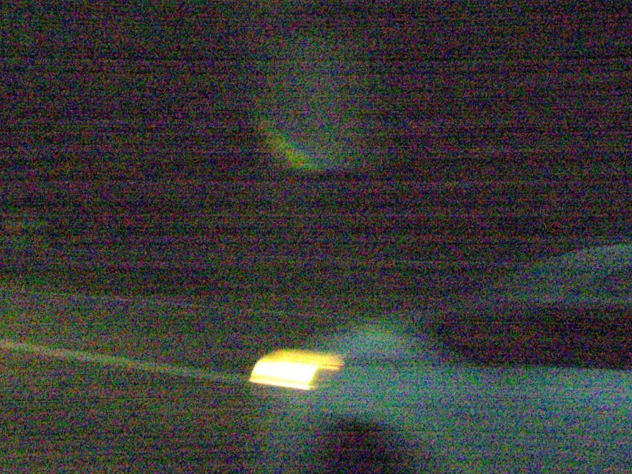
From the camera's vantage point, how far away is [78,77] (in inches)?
847

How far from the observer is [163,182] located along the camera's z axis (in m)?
19.0

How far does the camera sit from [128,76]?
20.1 meters

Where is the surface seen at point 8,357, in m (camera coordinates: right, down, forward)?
(-3.15, 1.18, 7.30)

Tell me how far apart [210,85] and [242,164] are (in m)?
2.53

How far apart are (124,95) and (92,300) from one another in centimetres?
942

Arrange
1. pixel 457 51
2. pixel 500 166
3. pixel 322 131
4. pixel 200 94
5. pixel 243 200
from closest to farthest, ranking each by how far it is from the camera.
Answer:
1. pixel 322 131
2. pixel 500 166
3. pixel 457 51
4. pixel 243 200
5. pixel 200 94

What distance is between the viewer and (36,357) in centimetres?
730

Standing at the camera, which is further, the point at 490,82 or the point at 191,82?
the point at 191,82

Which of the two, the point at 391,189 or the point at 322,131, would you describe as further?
the point at 391,189

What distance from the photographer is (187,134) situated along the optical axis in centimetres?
1876

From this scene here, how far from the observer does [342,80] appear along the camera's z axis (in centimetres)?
1356

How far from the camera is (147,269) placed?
16416 mm

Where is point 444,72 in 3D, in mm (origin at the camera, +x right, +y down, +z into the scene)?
(2736, -3385, 14912)

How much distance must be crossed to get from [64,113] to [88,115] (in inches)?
33.0

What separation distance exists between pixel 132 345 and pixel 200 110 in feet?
37.8

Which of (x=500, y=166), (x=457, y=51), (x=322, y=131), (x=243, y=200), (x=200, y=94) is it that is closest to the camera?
(x=322, y=131)

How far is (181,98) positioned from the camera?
18.8 m

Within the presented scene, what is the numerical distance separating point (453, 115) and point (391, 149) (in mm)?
1543

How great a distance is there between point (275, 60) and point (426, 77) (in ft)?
14.5

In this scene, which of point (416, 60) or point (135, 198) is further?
point (135, 198)

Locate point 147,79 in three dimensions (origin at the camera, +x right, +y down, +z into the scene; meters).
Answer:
(-4.72, -4.27, 19.71)

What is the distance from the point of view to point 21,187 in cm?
2216
